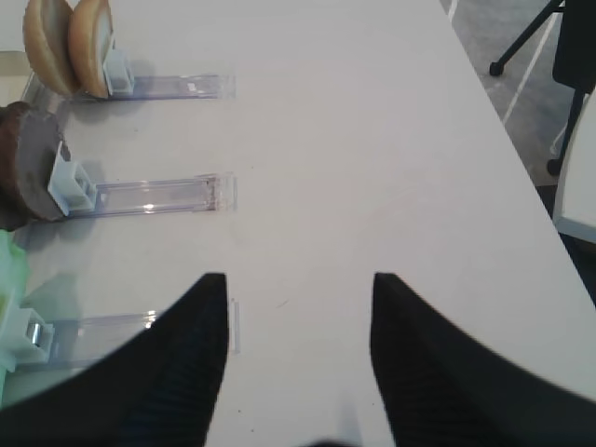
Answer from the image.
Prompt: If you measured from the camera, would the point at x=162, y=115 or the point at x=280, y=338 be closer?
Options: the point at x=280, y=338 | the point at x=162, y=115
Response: the point at x=280, y=338

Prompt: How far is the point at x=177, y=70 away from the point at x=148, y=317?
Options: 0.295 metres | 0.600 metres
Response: 0.295 metres

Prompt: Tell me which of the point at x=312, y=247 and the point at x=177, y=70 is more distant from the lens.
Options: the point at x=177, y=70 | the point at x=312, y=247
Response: the point at x=177, y=70

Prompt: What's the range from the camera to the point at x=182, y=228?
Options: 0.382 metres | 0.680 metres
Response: 0.382 metres

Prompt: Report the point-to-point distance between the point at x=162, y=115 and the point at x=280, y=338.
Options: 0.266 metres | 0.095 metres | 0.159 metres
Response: 0.266 metres

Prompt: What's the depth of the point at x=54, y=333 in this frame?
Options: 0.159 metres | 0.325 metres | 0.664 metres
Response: 0.325 metres

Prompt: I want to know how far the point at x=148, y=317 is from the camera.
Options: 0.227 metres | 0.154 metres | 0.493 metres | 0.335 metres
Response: 0.335 metres

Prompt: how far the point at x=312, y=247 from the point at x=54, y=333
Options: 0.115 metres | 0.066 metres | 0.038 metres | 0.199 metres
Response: 0.199 metres

